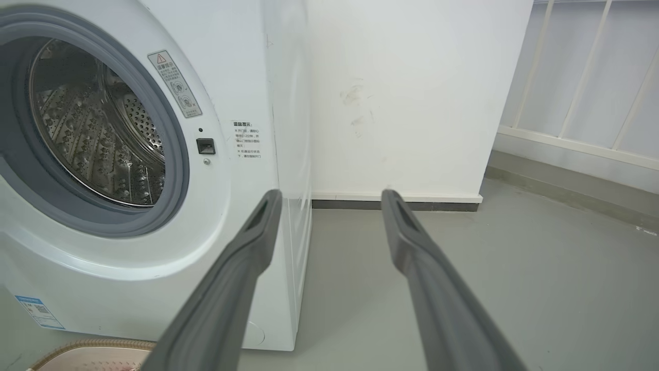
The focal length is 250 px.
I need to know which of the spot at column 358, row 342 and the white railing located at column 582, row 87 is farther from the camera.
the white railing located at column 582, row 87
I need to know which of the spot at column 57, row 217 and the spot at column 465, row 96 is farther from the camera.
the spot at column 465, row 96
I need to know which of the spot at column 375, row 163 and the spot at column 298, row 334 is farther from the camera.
the spot at column 375, row 163
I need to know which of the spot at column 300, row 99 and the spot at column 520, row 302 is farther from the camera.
the spot at column 520, row 302
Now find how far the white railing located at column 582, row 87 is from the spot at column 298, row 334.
163.1 cm
